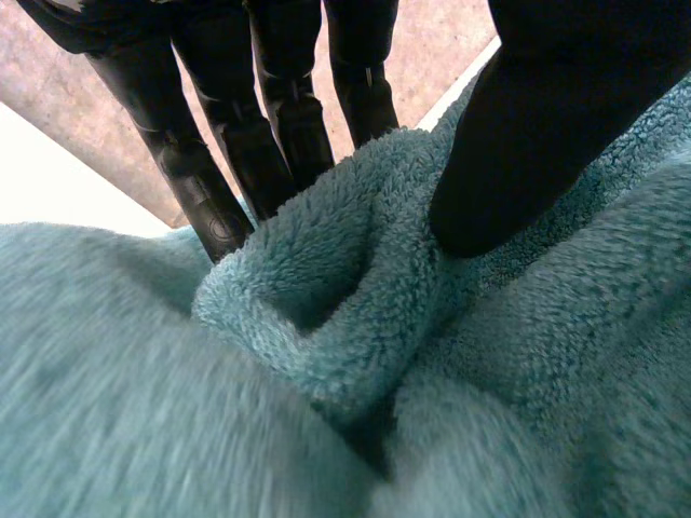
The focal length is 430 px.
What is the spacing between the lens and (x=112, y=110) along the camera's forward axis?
1.442 feet

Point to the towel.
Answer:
[324, 312]

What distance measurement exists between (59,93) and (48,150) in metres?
0.07

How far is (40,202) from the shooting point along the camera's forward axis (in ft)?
1.08

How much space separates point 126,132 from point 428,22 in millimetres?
343

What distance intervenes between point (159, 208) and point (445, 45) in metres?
0.37

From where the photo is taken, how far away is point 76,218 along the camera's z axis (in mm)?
349

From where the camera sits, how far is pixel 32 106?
0.43 meters

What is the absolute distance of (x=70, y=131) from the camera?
0.44m

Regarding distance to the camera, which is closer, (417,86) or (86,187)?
(86,187)

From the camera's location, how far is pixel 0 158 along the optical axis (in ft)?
1.12

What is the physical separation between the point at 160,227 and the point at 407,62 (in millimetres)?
324

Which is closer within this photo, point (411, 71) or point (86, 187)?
point (86, 187)

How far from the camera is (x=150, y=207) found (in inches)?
18.68

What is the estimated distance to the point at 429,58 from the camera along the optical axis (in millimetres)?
465

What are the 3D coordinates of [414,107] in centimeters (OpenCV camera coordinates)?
(7.6, -17.6, 47.9)

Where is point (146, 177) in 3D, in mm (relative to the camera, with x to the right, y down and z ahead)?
(-221, -94, 464)
